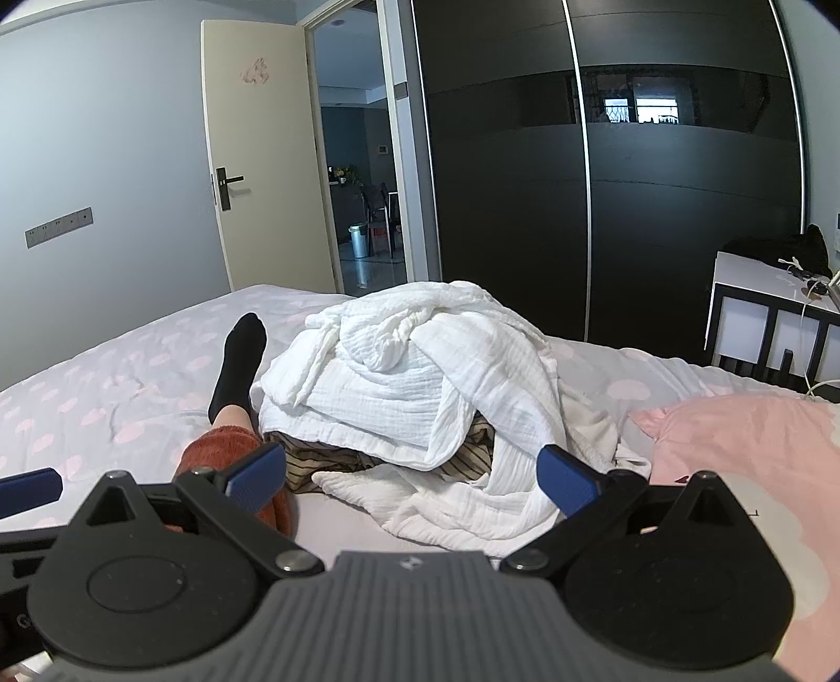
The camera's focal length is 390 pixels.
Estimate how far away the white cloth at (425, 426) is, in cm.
45.3
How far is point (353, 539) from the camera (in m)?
0.372
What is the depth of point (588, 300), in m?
1.557
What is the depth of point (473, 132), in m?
1.622
